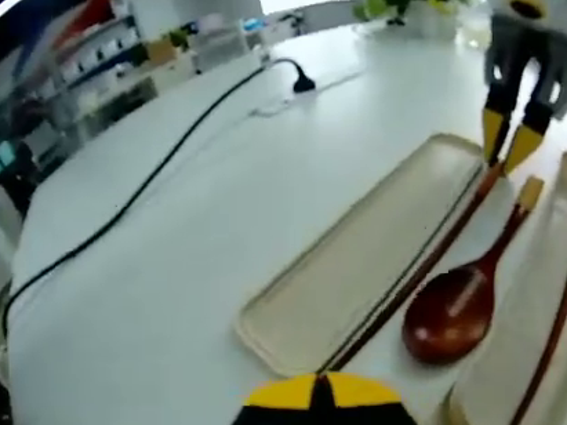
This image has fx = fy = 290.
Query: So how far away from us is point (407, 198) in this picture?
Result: About 0.191 metres
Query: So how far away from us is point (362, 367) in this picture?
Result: About 0.115 metres
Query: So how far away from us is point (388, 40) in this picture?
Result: About 0.693 metres
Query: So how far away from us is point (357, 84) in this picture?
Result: About 0.401 metres
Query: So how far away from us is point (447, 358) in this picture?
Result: About 0.096 metres
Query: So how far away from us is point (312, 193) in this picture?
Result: About 0.220 metres
